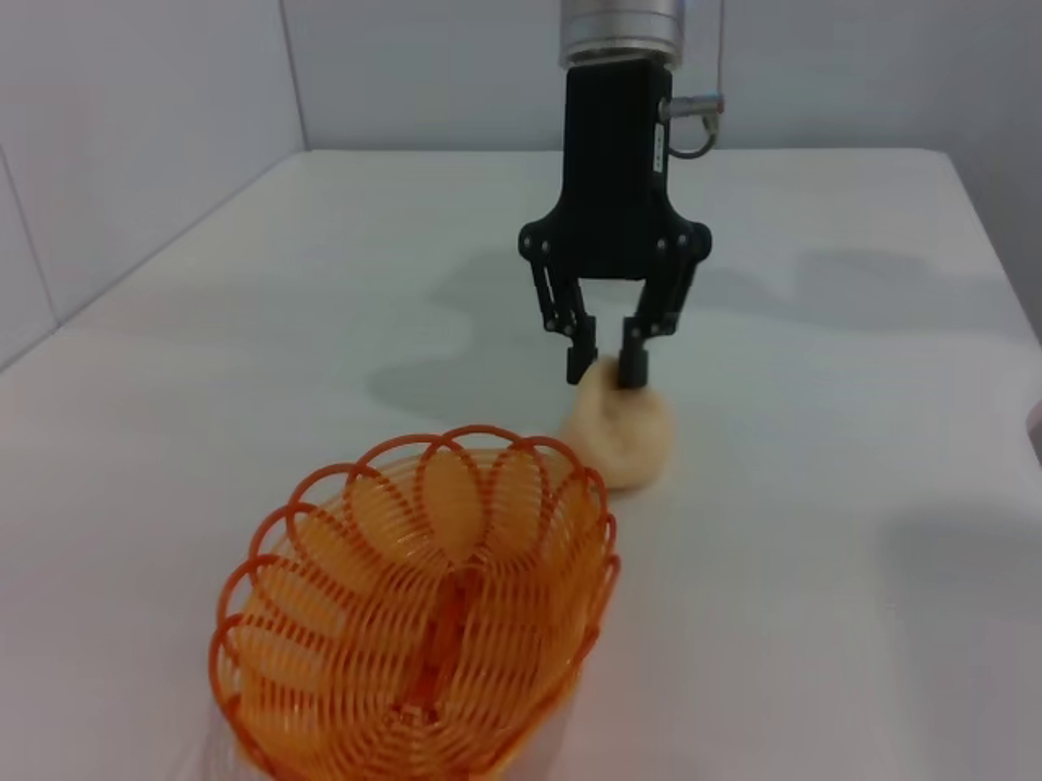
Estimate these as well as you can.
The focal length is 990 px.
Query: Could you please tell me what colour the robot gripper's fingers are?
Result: The gripper's fingers are black.
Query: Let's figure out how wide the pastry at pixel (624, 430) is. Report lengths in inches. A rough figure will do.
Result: 2 inches
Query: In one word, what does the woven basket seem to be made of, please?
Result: Plastic
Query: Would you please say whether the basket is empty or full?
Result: It looks empty.
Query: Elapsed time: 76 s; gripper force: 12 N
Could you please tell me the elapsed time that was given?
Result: 76 s
